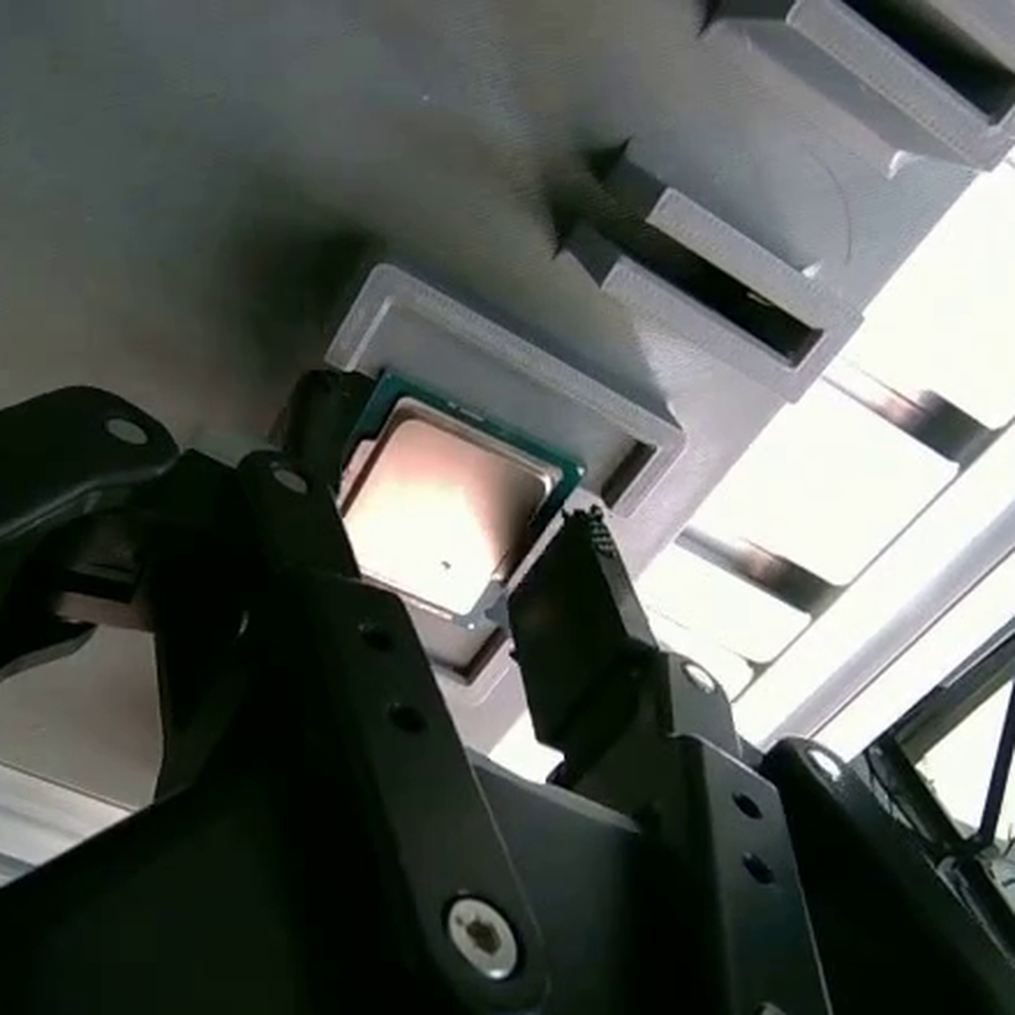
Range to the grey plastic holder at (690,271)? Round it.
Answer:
13 cm
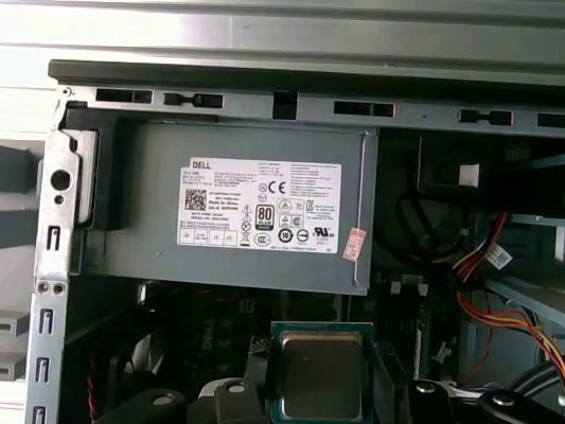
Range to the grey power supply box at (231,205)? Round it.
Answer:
20 cm
